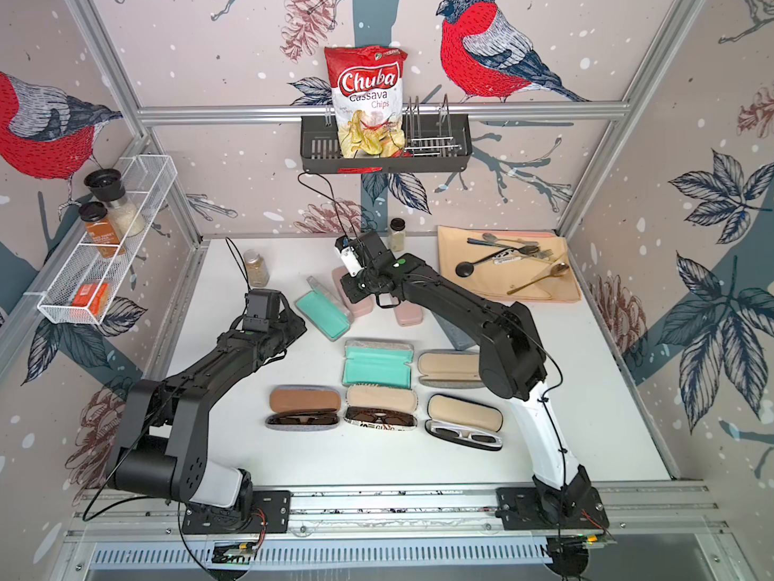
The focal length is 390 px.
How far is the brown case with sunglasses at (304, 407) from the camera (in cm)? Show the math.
Endpoints: (267, 407), (342, 407)
Real size ≈ 16.9 cm
Apparent size = 342 − 267 = 75 px
Depth = focal length × real size / apparent size = 390 × 16.9 / 75 = 87.9 cm
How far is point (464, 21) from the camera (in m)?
0.835
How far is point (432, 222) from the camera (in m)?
1.254
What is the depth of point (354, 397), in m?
0.875
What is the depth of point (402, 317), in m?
1.012
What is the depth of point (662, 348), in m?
0.880
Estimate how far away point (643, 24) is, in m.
0.825
